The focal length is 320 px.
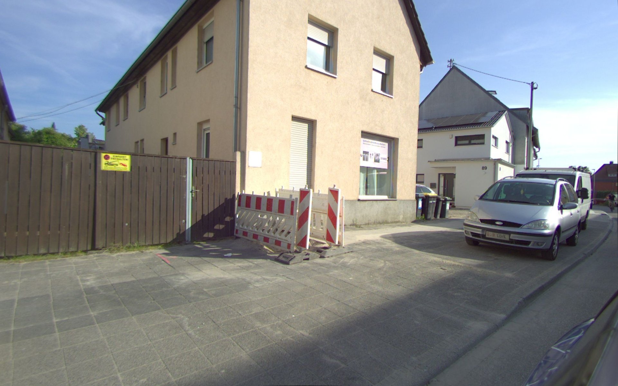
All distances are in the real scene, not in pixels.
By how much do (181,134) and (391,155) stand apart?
7360 millimetres

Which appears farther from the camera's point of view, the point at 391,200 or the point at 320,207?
the point at 391,200

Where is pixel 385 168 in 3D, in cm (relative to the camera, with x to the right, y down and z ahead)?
(295, -73, 1178)

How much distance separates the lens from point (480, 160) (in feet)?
67.6

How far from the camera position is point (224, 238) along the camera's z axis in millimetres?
7299

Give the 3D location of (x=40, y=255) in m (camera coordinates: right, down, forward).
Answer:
(-4.22, 1.02, 5.09)

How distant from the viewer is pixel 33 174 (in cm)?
503

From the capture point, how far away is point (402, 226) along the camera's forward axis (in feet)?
33.9

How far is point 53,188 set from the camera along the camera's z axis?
5.21 meters

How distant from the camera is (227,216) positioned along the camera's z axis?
719cm

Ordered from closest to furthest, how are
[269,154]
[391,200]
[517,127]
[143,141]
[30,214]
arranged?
[30,214] < [269,154] < [391,200] < [143,141] < [517,127]

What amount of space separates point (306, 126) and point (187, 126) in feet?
13.9

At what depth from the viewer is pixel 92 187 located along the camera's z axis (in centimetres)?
555

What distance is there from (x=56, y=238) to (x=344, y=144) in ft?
23.3

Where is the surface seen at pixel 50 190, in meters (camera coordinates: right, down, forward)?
(-4.12, 0.02, 5.17)

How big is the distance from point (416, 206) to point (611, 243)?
5.57 m

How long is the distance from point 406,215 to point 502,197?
443 cm

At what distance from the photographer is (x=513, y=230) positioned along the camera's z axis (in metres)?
6.54

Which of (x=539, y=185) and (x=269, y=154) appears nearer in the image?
(x=269, y=154)

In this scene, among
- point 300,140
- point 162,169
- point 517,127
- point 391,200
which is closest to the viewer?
point 162,169

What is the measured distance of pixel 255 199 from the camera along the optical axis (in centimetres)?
690

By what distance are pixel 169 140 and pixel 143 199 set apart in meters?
6.29

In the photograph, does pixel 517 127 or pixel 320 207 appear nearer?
pixel 320 207
